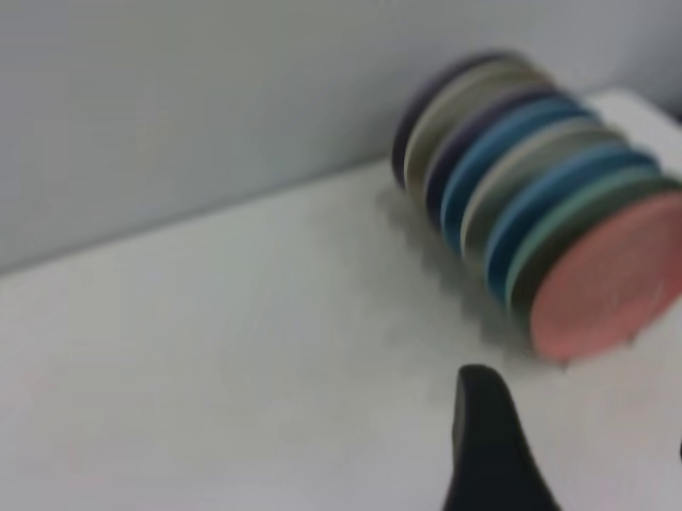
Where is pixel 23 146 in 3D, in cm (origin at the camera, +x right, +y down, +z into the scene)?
(-29.0, -10.5, 58.9)

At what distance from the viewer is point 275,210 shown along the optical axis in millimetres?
765

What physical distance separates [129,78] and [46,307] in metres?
0.24

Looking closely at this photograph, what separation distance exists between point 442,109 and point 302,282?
0.23 metres

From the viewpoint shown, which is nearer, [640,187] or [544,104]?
[640,187]

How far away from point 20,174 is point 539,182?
1.527ft

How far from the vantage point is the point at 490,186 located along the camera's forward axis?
0.58 metres

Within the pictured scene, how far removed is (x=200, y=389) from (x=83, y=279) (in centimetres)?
18.5

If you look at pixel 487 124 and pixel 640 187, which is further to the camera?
pixel 487 124

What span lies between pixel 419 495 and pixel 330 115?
0.41m

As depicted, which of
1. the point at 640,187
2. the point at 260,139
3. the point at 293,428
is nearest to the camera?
the point at 640,187

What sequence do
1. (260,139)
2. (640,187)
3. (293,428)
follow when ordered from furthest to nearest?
1. (260,139)
2. (293,428)
3. (640,187)

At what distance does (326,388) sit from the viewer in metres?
0.61

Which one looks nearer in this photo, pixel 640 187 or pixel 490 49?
pixel 640 187

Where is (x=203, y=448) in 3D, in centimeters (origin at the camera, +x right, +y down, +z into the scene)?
(-12.4, 15.9, 56.1)

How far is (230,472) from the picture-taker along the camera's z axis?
0.55 metres

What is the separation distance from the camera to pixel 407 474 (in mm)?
559

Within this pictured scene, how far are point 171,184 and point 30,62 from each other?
197 mm

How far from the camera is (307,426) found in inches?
22.88

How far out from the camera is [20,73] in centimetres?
54.0

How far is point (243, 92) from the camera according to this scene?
65.5cm

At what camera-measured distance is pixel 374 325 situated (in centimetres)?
66.3

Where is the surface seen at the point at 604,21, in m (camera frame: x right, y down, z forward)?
(0.327, -0.309, 0.841)
